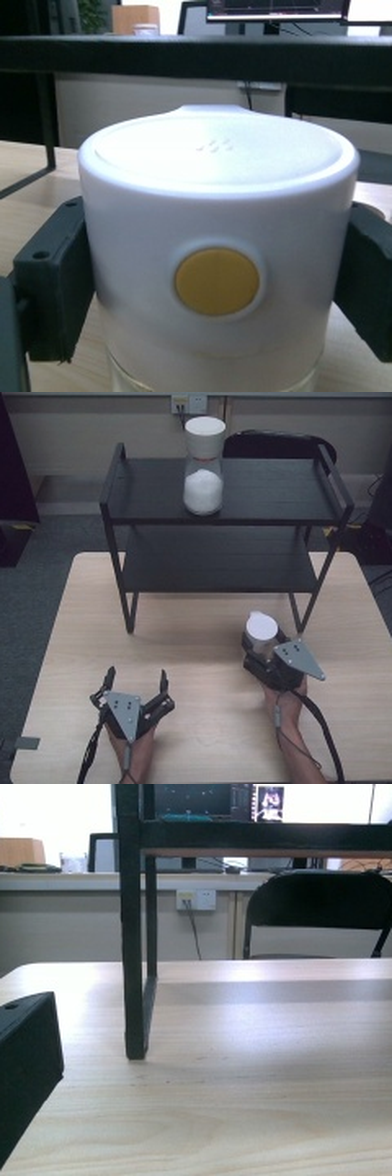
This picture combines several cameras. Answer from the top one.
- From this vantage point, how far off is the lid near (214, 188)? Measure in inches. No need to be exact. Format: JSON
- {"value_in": 2}
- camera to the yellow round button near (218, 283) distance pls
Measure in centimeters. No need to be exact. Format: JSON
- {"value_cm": 6}
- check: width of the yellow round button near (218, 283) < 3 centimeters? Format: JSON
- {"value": true}
